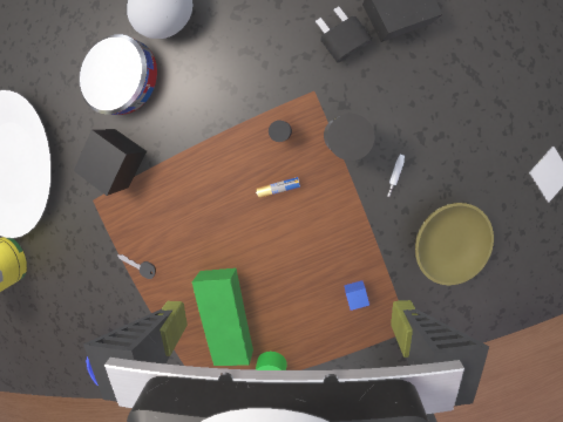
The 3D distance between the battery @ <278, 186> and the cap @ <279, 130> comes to 0.06 meters.
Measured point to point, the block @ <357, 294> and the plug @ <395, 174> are 0.13 meters apart.
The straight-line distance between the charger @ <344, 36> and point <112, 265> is 0.37 meters.
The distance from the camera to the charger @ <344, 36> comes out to 0.31 meters.
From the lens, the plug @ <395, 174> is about 0.35 meters away.
